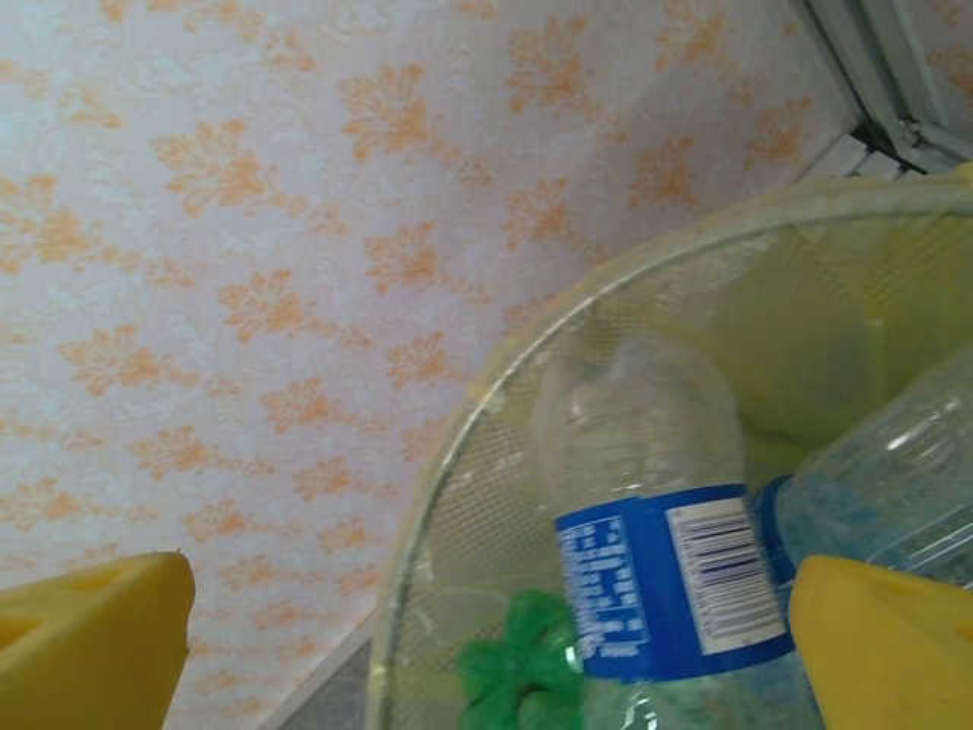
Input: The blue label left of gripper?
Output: no
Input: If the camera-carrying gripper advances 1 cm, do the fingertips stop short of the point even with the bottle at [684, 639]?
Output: yes
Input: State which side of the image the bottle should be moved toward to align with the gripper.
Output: left
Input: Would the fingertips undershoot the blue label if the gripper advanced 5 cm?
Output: no
